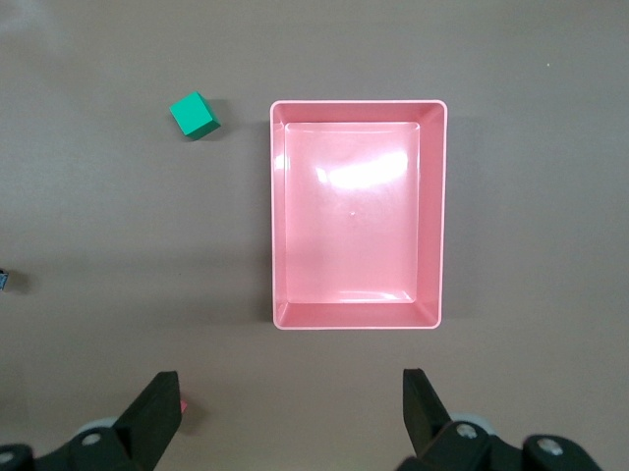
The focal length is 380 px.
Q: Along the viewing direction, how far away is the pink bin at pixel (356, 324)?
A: 559 millimeters.
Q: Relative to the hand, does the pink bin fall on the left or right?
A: Right.
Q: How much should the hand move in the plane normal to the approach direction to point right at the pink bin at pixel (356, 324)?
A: Right 72 millimeters and down 114 millimeters.
